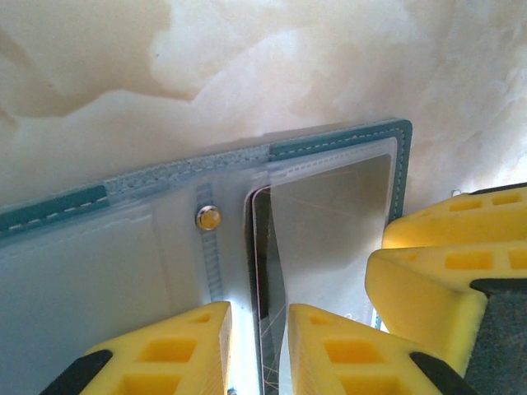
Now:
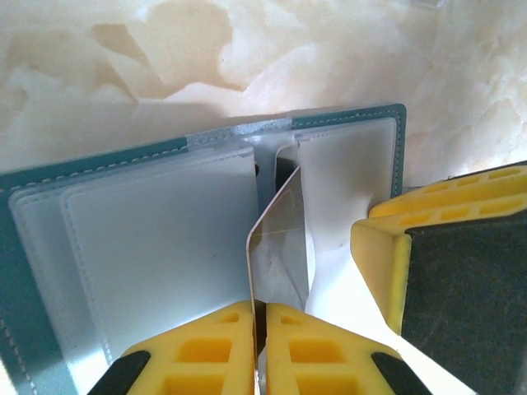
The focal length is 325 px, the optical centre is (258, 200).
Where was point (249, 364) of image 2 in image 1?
on the gripper
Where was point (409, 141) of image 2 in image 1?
[412, 153]
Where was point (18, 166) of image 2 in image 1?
out of view
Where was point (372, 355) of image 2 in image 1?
on the gripper
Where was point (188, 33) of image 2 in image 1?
[95, 12]
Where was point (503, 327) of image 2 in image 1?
out of view
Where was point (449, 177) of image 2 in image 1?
[453, 191]
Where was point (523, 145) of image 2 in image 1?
out of view
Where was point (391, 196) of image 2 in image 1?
[389, 222]
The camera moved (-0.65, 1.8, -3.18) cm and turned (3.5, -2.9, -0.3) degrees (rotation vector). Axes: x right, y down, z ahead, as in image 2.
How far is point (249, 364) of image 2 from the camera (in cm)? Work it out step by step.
Match in image 1: it moves with the camera, so can't triangulate
Estimated depth ≈ 6.0 cm
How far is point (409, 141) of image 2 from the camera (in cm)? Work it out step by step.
Match in image 1: (412, 153)
Lens distortion: small
With the camera's turn undone = (412, 153) rotated by (-3.5, 2.9, 0.3) degrees = (432, 173)
Shift in y = 173 - 141 = 32 px
Pixels from centre = 173 - 200 = -27 px
Depth = (focal length · move down - pixels from centre · move ahead) / shift = (325 · 1.8 - (-27) · (-3.18)) / 32 = (585 - 85.86) / 32 = 499.14 / 32 = 15.6 cm
